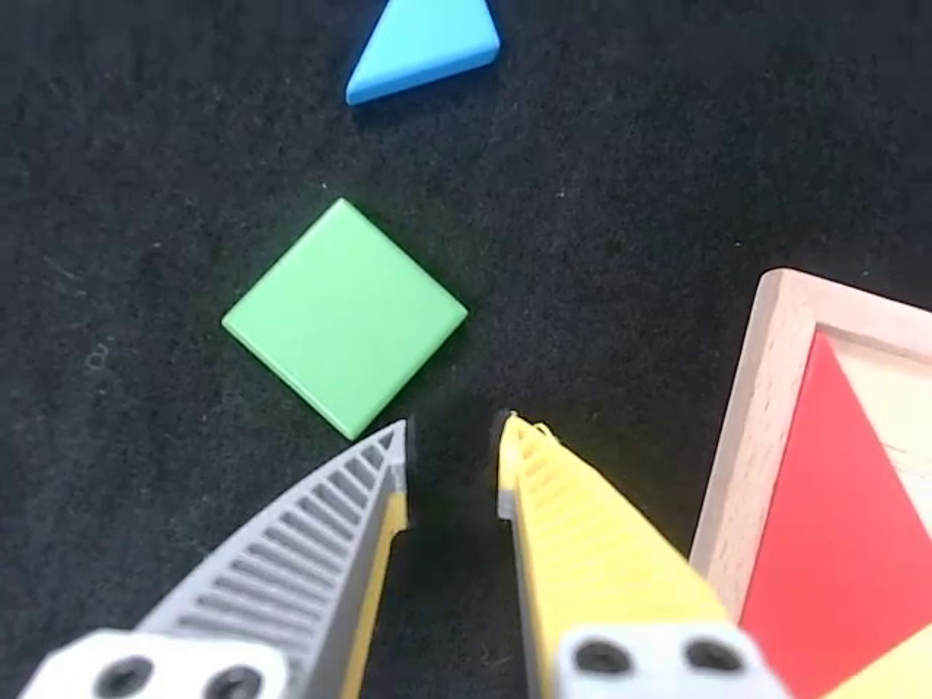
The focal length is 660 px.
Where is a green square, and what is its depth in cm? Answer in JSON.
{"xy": [344, 316], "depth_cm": 13.0}
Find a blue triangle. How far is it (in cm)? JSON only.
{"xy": [425, 40], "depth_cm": 13.8}
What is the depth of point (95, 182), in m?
0.14
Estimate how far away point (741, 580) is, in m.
0.14
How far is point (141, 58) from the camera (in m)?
0.14
